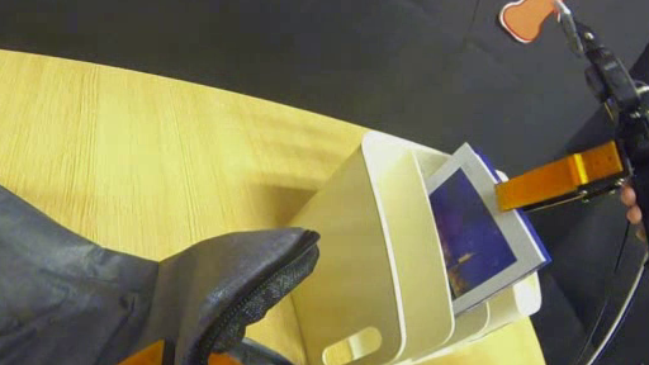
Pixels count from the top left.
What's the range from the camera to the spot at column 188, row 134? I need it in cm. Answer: Roughly 55 centimeters
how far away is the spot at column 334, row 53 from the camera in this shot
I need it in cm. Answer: Roughly 67 centimeters
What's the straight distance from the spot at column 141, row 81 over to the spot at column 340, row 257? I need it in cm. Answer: Roughly 44 centimeters
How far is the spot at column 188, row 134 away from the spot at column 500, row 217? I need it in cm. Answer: Roughly 43 centimeters
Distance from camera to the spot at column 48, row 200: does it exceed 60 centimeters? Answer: No
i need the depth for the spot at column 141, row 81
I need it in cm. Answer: Roughly 58 centimeters
